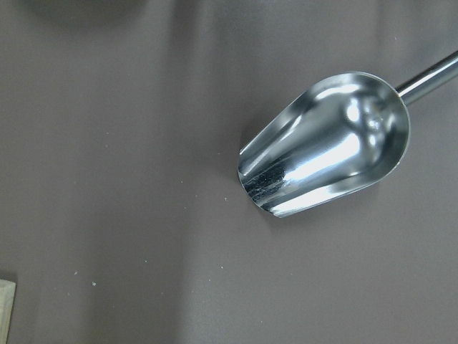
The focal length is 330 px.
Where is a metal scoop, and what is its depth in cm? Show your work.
Location: (322, 142)
Opposite edges: (334, 76), (373, 183)
Span in pixels = √((373 − 334)² + (183 − 76)²) = 114 px
True span ≈ 9.5 cm
Depth = focal length × true span ÷ span in pixels = 330 × 9.5 ÷ 114 = 27.5 cm
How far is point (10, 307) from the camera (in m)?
0.294
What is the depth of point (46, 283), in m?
0.300
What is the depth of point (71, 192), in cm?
30.3
